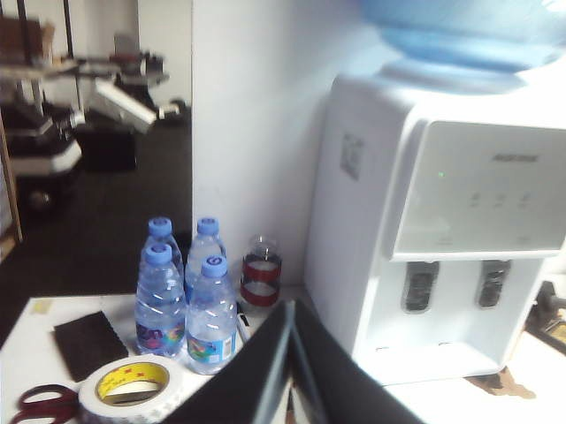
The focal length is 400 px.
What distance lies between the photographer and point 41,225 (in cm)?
234.2

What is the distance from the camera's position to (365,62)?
590 mm

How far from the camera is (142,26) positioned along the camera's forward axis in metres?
4.272

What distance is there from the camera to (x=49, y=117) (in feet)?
8.613

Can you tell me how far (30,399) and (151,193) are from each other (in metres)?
2.508

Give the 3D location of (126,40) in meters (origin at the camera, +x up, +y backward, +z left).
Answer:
(1.790, -4.169, 1.700)

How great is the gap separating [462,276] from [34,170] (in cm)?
257.1

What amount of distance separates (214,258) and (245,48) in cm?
29.0

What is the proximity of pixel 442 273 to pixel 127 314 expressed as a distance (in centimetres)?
47.6

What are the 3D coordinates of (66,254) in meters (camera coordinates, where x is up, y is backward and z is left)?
(-0.220, -2.125, 1.178)

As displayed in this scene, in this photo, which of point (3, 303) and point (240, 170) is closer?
point (240, 170)

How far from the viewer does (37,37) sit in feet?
8.909

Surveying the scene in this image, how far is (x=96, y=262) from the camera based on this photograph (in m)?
2.096

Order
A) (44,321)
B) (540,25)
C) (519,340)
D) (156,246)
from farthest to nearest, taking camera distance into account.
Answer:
(519,340), (44,321), (156,246), (540,25)

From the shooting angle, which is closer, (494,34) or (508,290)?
(494,34)

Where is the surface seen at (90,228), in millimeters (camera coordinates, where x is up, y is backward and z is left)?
(-90, -2379, 1180)

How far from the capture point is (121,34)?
413.4 cm

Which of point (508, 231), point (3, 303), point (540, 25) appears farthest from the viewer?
point (3, 303)

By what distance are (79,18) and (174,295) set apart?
4204 mm

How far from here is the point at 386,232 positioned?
1.472 feet

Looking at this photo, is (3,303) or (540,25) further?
(3,303)

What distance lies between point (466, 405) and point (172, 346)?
0.409 meters

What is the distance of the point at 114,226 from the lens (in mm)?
2429
